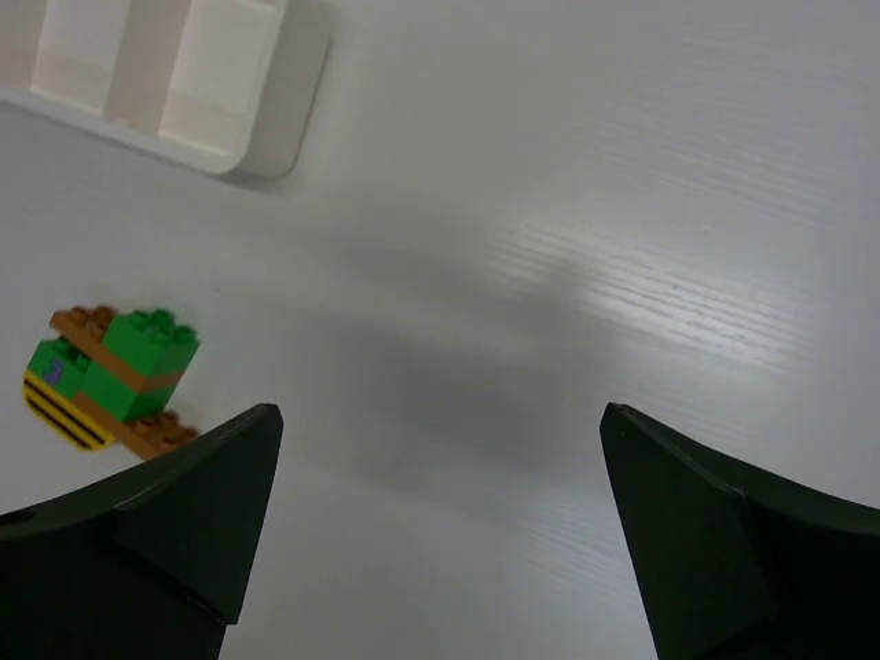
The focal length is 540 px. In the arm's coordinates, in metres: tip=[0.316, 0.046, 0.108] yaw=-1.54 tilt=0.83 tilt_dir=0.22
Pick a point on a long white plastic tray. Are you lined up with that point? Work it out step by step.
Long white plastic tray: at (202, 83)
Where the gripper would land if lowered vertically: (492, 369)
Offset right in the image ≈ -0.150 m
Offset up in the image ≈ 0.150 m
Image right, in the arm's axes = (cos(yaw), sin(yaw)) = (cos(-1.54), sin(-1.54)) = (0.031, -1.000)
Image up, in the arm's axes = (-sin(yaw), cos(yaw)) = (1.000, 0.031)
Move = offset right * image right + offset up * image up = -0.150 * (0.031, -1.000) + 0.150 * (1.000, 0.031) = (0.145, 0.155) m
New position = tip + move = (0.316, 0.046) + (0.145, 0.155) = (0.461, 0.201) m
Distance to move = sqrt(0.145^2 + 0.155^2) = 0.212 m
Lined up (within 0.02 m)? 0.212 >= 0.02, so no
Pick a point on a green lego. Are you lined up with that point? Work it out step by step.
Green lego: at (57, 360)
Where the gripper would land if lowered vertically: (492, 369)
Offset right in the image ≈ -0.224 m
Offset up in the image ≈ 0.004 m
Image right, in the arm's axes = (cos(yaw), sin(yaw)) = (cos(-1.54), sin(-1.54)) = (0.031, -1.000)
Image up, in the arm's axes = (-sin(yaw), cos(yaw)) = (1.000, 0.031)
Move = offset right * image right + offset up * image up = -0.224 * (0.031, -1.000) + 0.004 * (1.000, 0.031) = (-0.003, 0.224) m
New position = tip + move = (0.316, 0.046) + (-0.003, 0.224) = (0.313, 0.270) m
Distance to move = sqrt((-0.003)^2 + 0.224^2) = 0.224 m
Lined up (within 0.02 m)? 0.224 >= 0.02, so no
